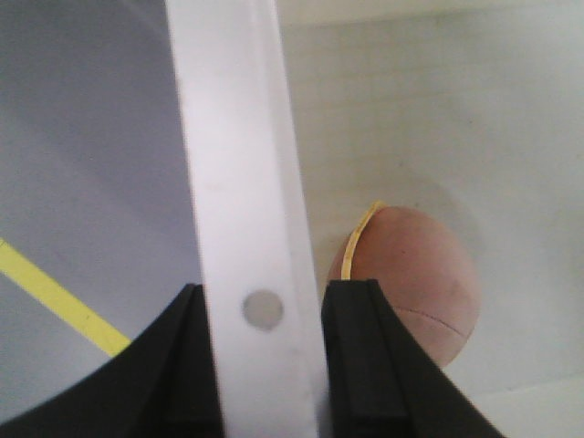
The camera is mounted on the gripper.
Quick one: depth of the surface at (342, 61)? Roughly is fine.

Depth: 31 centimeters.

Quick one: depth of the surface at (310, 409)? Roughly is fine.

Depth: 7 centimeters.

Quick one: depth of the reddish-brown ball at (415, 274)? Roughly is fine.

Depth: 21 centimeters.

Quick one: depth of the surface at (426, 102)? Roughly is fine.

Depth: 31 centimeters.

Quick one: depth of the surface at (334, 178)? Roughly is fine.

Depth: 30 centimeters.

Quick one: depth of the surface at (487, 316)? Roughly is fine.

Depth: 31 centimeters.

